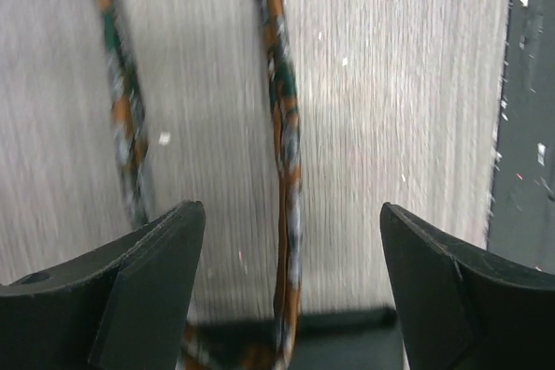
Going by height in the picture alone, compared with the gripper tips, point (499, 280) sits lower.
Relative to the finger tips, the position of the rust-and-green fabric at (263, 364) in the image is lower.
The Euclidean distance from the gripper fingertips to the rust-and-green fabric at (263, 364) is 3.8 inches.
